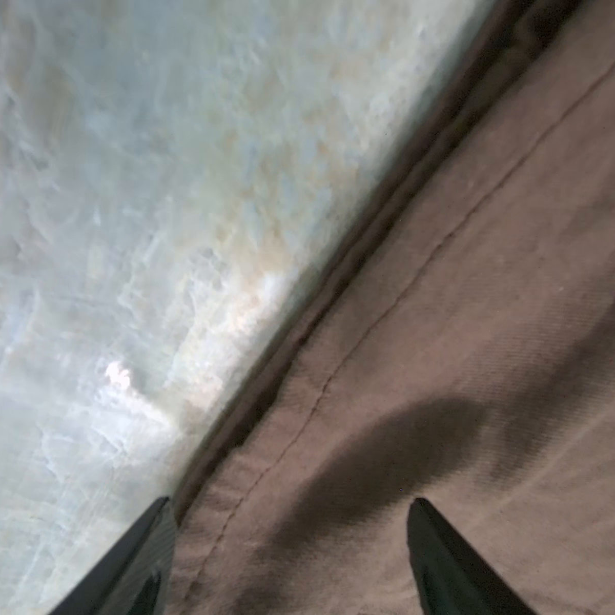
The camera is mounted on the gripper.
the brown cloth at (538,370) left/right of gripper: Right
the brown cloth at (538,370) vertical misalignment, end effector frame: Up 2 cm
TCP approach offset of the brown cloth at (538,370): 3 cm
